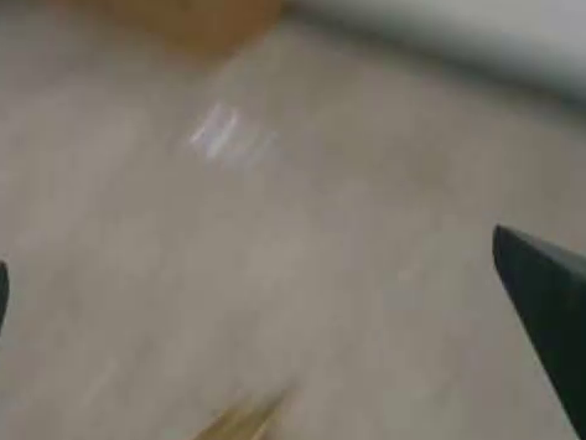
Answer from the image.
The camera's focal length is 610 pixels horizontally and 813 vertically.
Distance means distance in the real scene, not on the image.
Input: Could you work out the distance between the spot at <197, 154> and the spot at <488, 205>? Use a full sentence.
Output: The vector from the spot at <197, 154> to the spot at <488, 205> has a length of 14.6 in.
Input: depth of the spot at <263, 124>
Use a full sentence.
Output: The spot at <263, 124> appears at a camera distance of 34.0 in.
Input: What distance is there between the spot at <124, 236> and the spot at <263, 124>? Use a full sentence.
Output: The Euclidean distance from the spot at <124, 236> to the spot at <263, 124> measures 11.5 in.
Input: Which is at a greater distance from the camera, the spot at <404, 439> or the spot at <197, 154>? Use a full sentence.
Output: Of the spot at <404, 439> and the spot at <197, 154>, the more remote from the camera is the spot at <197, 154>.
